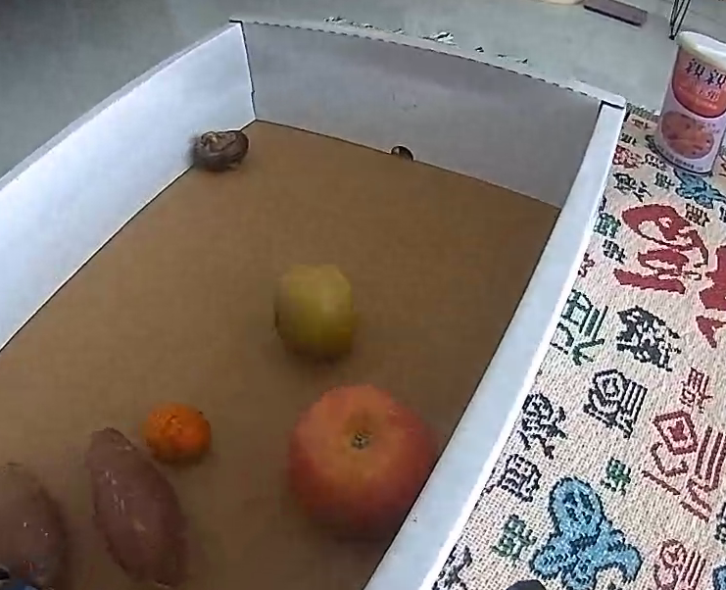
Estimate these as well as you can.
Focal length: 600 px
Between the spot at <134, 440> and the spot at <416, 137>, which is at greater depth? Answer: the spot at <416, 137>
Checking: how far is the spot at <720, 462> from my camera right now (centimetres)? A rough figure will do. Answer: approx. 29 cm
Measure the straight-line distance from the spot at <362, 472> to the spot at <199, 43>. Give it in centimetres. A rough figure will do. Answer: approx. 34 cm
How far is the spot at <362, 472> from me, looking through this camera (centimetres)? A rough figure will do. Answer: approx. 23 cm
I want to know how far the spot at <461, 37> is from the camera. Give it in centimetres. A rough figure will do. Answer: approx. 198 cm
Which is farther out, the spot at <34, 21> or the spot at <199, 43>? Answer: the spot at <34, 21>
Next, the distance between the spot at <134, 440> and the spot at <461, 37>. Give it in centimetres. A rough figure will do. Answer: approx. 202 cm
